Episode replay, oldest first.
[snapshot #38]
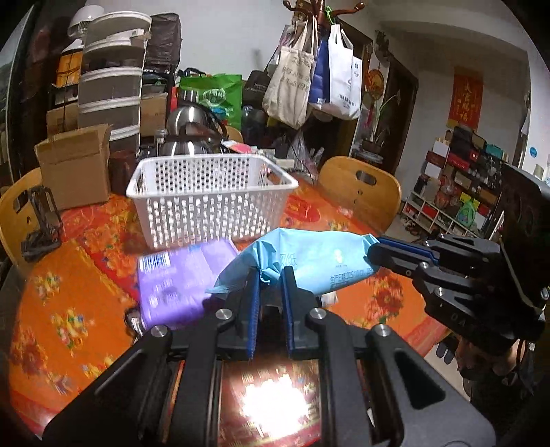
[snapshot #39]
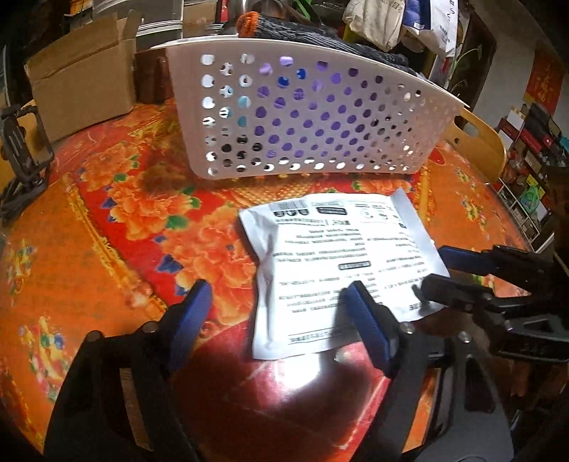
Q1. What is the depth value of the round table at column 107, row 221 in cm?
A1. About 14.9 centimetres.

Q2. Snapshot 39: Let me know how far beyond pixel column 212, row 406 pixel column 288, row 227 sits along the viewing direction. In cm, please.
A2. About 5.1 centimetres.

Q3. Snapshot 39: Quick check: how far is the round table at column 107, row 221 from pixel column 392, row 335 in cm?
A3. About 21.5 centimetres.

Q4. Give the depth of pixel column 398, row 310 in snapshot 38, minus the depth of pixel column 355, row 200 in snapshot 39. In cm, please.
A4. 13.0 centimetres.

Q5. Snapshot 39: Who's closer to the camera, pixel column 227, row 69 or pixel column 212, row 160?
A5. Pixel column 227, row 69.

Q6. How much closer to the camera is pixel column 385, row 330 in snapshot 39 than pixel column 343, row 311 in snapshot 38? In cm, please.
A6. 22.7 centimetres.

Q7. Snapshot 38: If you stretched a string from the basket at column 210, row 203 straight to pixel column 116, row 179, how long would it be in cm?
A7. About 38.2 centimetres.

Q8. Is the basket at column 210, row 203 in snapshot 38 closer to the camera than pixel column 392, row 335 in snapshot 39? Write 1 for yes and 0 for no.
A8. 0

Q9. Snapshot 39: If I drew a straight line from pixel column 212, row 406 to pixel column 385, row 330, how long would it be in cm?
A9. About 9.8 centimetres.

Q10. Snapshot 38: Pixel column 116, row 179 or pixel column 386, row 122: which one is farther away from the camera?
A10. Pixel column 386, row 122.

